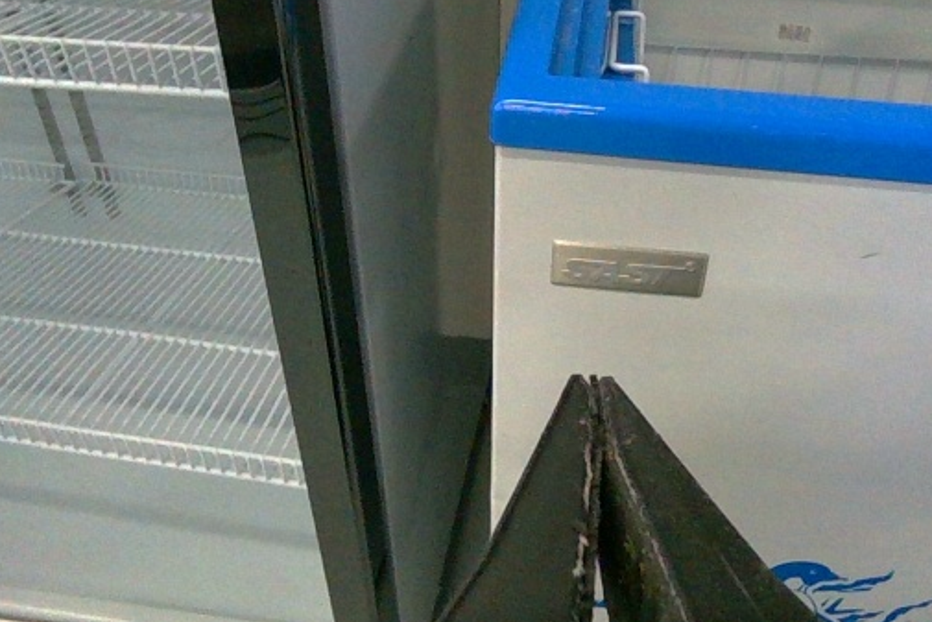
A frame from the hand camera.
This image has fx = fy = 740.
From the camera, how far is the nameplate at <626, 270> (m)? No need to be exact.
0.34 metres
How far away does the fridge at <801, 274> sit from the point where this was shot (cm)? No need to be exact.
33 centimetres
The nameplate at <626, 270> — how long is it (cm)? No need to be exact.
7 centimetres
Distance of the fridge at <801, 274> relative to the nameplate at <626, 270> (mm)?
79 millimetres
